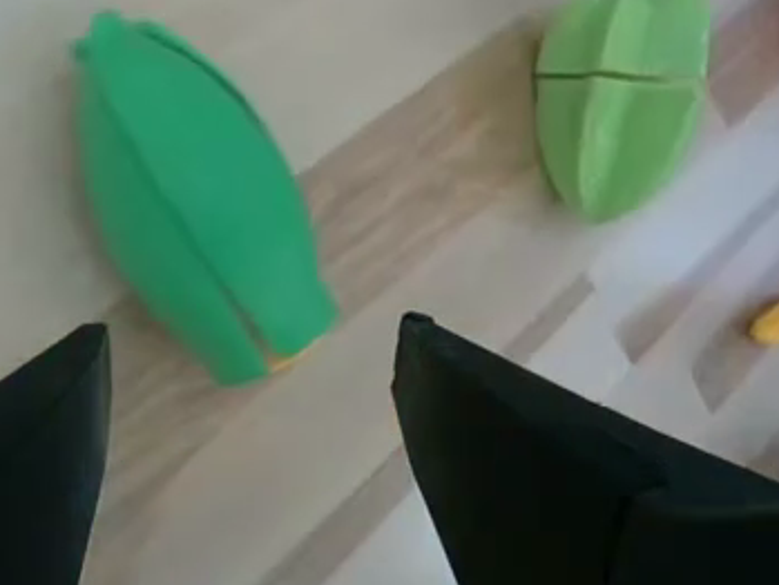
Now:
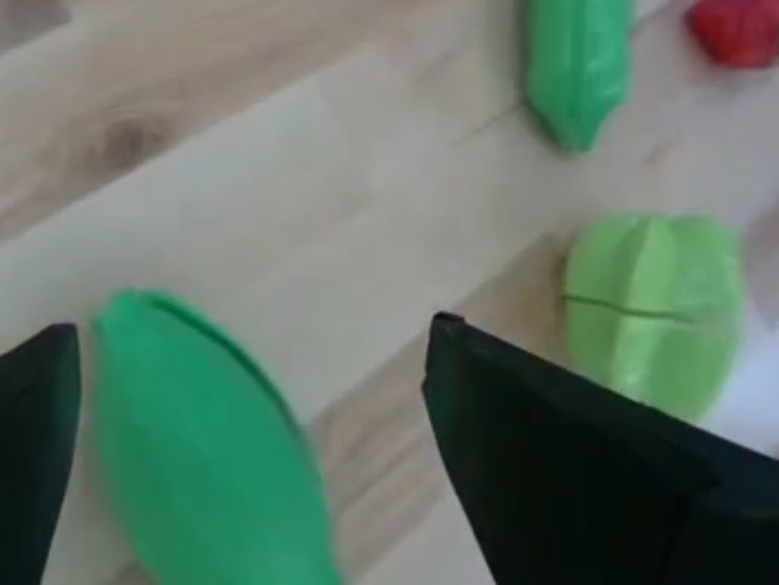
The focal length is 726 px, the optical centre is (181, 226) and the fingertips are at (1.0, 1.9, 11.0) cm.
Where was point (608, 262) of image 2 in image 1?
[581, 36]
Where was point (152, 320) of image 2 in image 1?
[142, 47]
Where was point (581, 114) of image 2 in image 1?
out of view
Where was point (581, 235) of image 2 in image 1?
[555, 17]
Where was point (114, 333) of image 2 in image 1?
[103, 60]
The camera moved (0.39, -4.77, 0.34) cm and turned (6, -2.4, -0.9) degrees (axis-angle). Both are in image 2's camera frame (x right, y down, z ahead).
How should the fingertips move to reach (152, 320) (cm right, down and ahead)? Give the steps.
Match in image 1: (142, 47)
Lens distortion: small
With the camera's turn undone = (142, 47) rotated by (-6, 2.4, 0.9) degrees = (175, 126)
Shift in y = 126 - 320 = -194 px
Pixels from centre = 126 - 226 = -100 px
Depth = (focal length * move down - pixels from centre * move ahead) / shift = (726 * (-4.77) - (-100) * 0.34) / (-194) = (-3463.02 - (-34)) / (-194) = -3429.02 / (-194) = 17.7 cm
Right of the camera = (x - centre x) * depth / focal length = (152 - 181) * 17.7 / 726 = -0.7 cm
Down from the camera = (y - centre y) * depth / focal length = (320 - 226) * 17.7 / 726 = 2.3 cm
Offset = (right, down, depth) - fingertips = (-0.7, 2.3, 17.7) - (1.0, 1.9, 11.0) = (-1.7, 0.4, 6.7) cm
Between the fingers? no
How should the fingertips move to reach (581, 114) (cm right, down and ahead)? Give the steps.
Match in image 1: out of view, so can't triangulate
Estimated depth ~ 23.6 cm
Right of the camera = (x - centre x) * depth / focal length = (581 - 181) * 23.6 / 726 = 13.0 cm
Down from the camera = (y - centre y) * depth / focal length = (114 - 226) * 23.6 / 726 = -3.6 cm
Offset = (right, down, depth) - fingertips = (13.0, -3.6, 23.6) - (1.0, 1.9, 11.0) = (12.0, -5.5, 12.6) cm
Between the fingers? no
